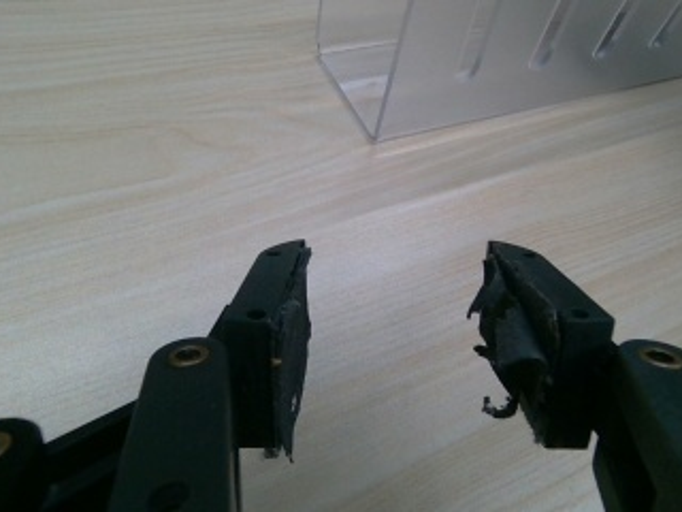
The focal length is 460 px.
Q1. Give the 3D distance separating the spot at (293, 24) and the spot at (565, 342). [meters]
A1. About 0.225m, straight-line.

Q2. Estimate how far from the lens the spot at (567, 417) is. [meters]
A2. I'd say 0.076m.

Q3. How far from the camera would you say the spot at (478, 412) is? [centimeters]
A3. Its depth is about 14.4cm.

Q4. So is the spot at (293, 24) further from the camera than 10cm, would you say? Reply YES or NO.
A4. YES

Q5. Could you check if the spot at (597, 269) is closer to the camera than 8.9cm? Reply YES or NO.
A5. NO

